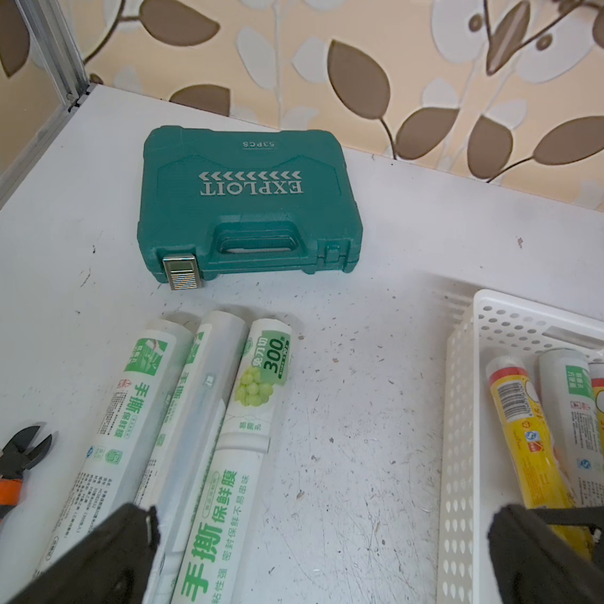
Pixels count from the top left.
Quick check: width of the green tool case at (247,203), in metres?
0.239 metres
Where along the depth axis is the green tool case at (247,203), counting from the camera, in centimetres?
40.3 centimetres
